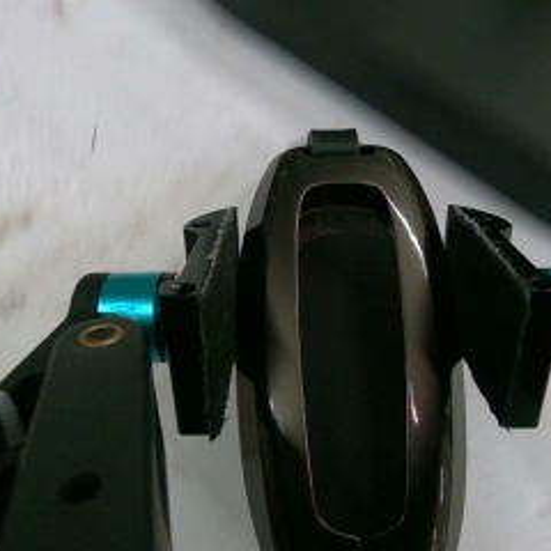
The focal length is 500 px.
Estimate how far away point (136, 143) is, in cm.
18.4
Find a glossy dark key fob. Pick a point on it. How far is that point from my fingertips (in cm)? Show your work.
Where the fingertips would meet: pixel (341, 304), depth ≈ 11.2 cm
Glossy dark key fob: pixel (345, 345), depth ≈ 9.5 cm
Ahead = object depth - fingertip depth = 9.5 - 11.2 = -1.7 cm
Right of the fingertips ≈ -0.1 cm
Down from the fingertips ≈ 0.7 cm
Total distance = √(ahead² + right² + down²) = √((-1.7)² + (-0.1)² + 0.7²) = 1.8 cm
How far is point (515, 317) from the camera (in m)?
0.080
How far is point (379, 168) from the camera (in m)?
0.104
